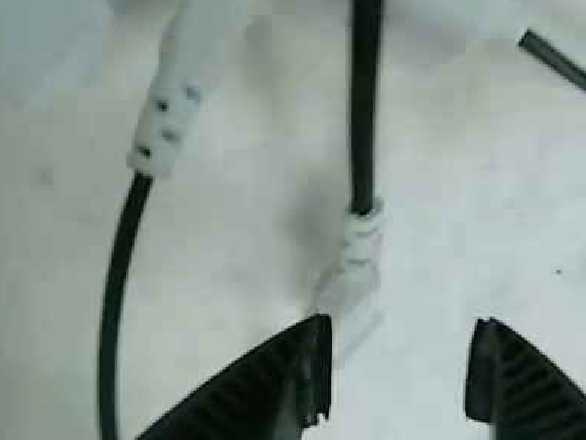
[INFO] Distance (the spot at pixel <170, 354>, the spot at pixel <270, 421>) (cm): 8.3
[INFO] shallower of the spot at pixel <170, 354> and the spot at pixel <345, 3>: spot at pixel <345, 3>
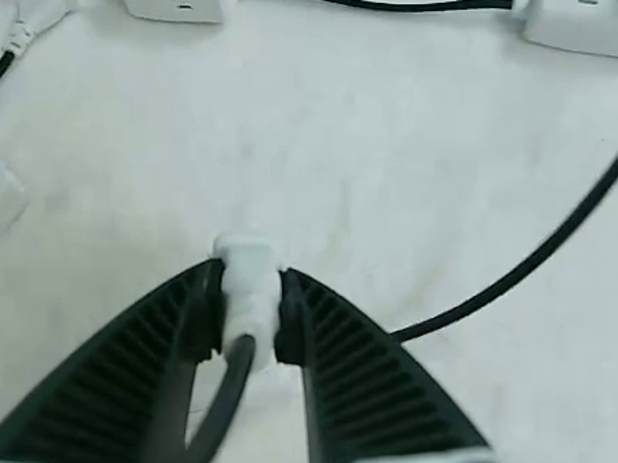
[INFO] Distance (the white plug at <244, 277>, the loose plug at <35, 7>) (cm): 22.1
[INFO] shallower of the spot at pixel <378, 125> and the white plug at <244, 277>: white plug at <244, 277>
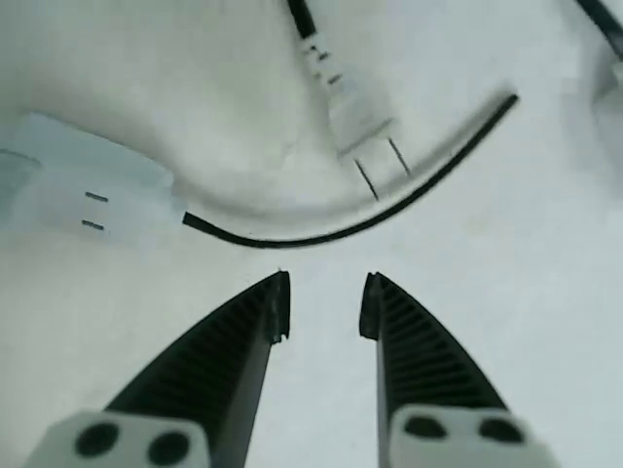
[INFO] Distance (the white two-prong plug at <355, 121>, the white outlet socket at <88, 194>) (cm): 9.9
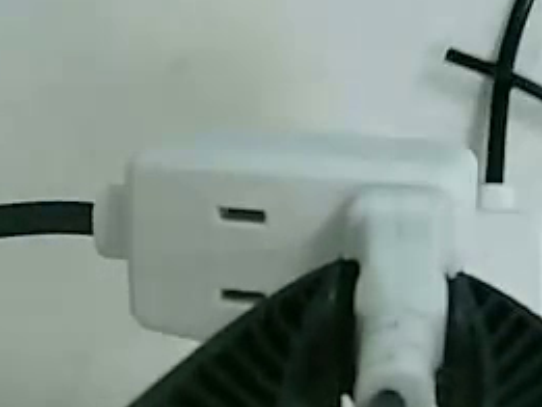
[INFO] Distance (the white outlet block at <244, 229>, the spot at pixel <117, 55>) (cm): 14.8
